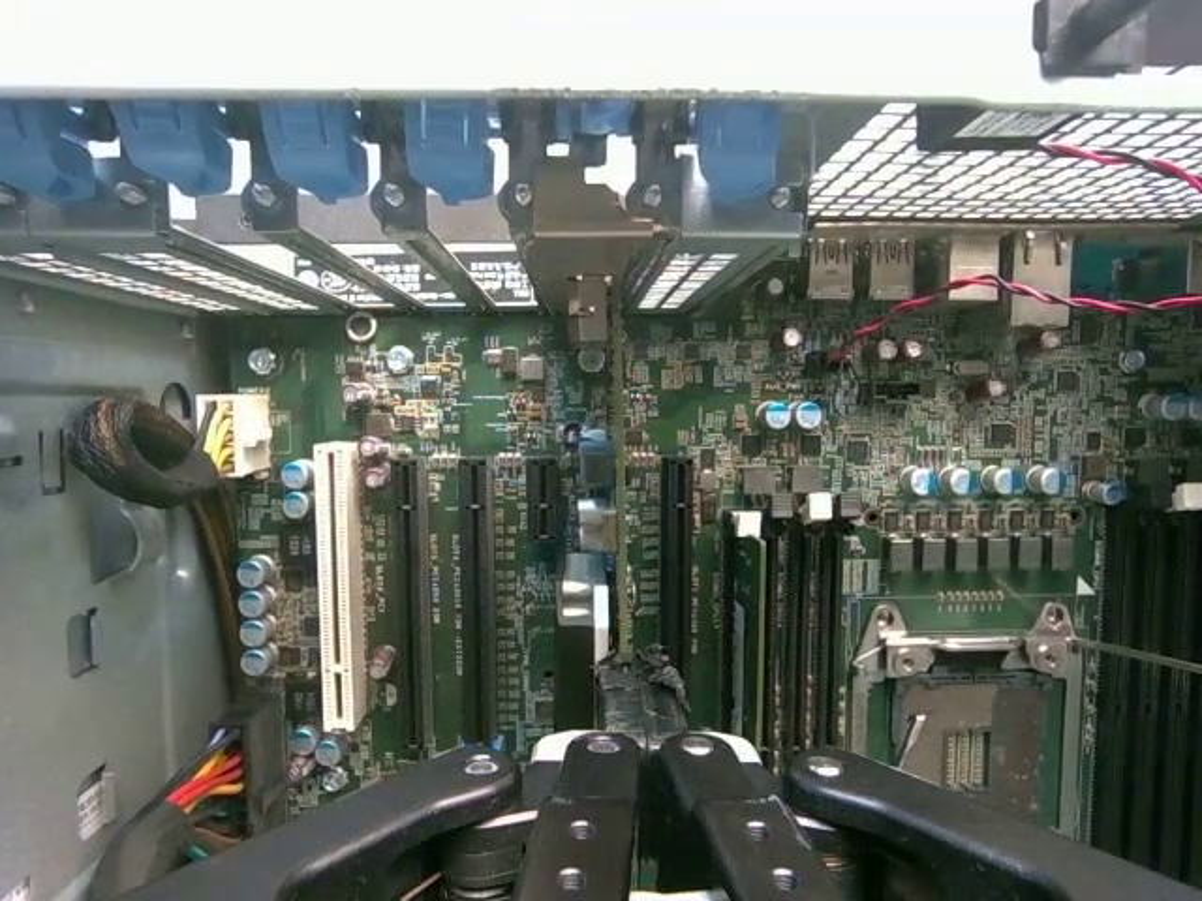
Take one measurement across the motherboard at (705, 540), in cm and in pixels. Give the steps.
Actual size ≈ 27.4 cm
Endpoints: (239, 527), (1103, 552)
Size in the image = √((1103 - 239)² + (552 - 527)²) = 864 px
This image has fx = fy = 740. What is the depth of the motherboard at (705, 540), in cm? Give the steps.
Depth = focal length × actual size / size in the image = 740 × 27.4 / 864 = 23.5 cm
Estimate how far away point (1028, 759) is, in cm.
23.9
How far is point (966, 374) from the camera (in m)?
0.230
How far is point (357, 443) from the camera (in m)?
0.222
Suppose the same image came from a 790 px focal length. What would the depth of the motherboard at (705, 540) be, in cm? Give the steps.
Depth = focal length × actual size / size in the image = 790 × 27.4 / 864 = 25.1 cm
